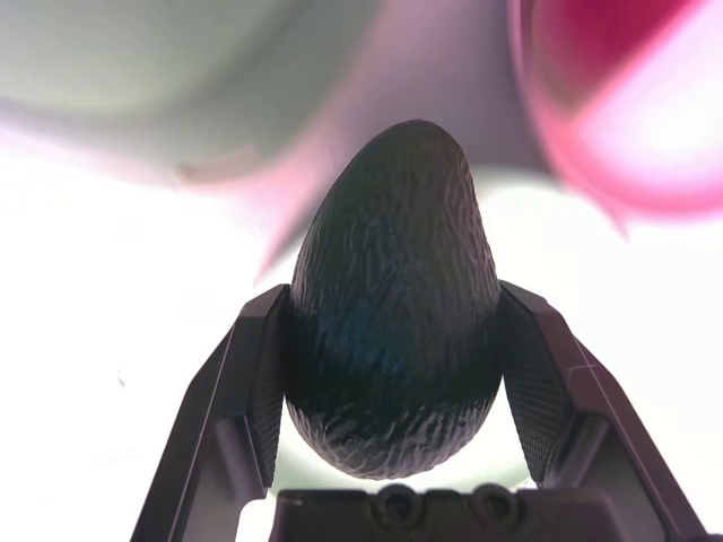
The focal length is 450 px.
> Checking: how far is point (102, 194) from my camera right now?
About 16.8 centimetres
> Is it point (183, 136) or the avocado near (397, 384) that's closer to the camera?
The avocado near (397, 384)
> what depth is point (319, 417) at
About 10.0 centimetres
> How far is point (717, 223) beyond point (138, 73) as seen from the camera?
About 6.2 centimetres
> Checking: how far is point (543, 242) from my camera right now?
About 19.2 centimetres
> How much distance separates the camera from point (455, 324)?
About 9.2 centimetres
